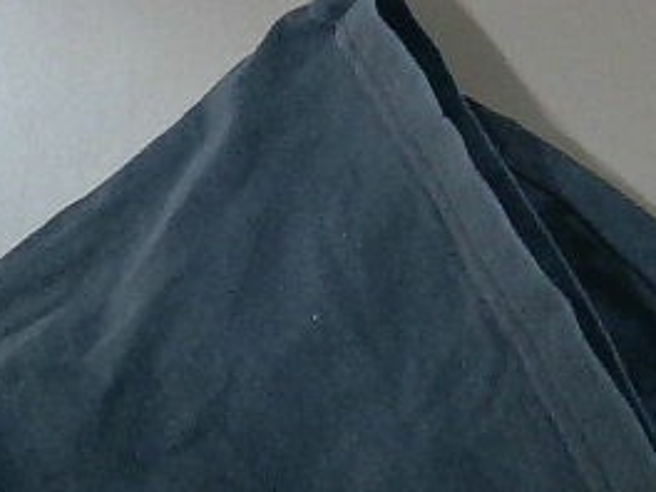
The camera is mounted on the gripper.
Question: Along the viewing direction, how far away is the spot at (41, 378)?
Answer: Maybe 322 millimeters.

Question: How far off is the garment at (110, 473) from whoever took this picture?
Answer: The garment at (110, 473) sits about 306 millimeters away.

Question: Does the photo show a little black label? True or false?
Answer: false

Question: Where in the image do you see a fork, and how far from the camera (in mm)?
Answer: The camera can't see the fork from here.

